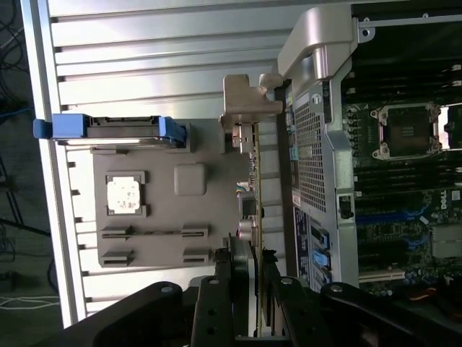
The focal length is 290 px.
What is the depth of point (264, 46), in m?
0.395
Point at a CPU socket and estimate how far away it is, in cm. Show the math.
Pixel: (408, 126)
Edges: (378, 133), (437, 130)
Size in pixels = sqrt((437 - 378)^2 + (133 - 130)^2) = 59 px
True size ≈ 8.1 cm
Distance from the camera = focal length * true size / size in pixels = 290 * 8.1 / 59 = 39.8 cm
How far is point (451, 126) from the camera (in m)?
0.389
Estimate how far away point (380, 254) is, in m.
0.399
